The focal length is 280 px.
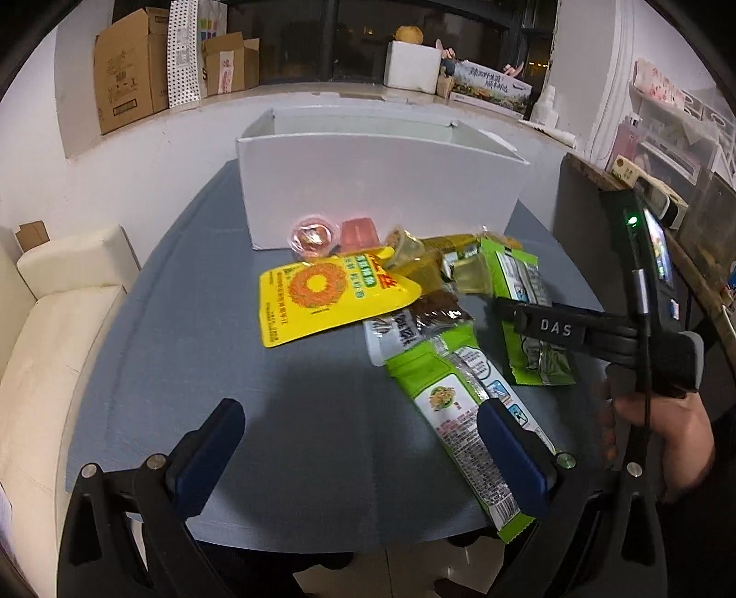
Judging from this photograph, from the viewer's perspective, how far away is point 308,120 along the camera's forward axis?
0.335 m

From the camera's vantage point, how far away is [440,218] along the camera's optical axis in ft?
0.889

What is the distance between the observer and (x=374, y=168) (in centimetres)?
22.1

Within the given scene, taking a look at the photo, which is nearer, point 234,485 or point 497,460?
point 497,460

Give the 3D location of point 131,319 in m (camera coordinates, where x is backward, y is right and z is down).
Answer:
(-0.201, -0.219, 0.002)

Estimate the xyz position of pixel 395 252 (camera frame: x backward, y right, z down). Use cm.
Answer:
(-24.5, 2.9, -5.8)

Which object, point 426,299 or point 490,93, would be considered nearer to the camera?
point 426,299

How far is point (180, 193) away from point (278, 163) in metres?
0.517

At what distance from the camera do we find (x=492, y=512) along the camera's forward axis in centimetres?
12.8

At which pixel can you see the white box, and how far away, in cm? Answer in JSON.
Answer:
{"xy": [382, 193], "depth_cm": 24.2}

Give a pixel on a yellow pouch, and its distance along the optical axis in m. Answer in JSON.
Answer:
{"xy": [322, 299], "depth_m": 0.215}

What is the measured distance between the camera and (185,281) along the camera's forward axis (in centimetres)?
23.8

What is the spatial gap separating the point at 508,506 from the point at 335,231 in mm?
257

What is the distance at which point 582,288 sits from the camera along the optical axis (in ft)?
0.967

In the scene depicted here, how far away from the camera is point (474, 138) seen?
1.027ft

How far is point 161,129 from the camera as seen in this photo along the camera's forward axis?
0.394 meters

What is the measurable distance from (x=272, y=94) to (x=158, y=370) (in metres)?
0.549

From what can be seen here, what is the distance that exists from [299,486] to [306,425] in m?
0.041

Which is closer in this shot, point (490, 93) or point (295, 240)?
point (295, 240)
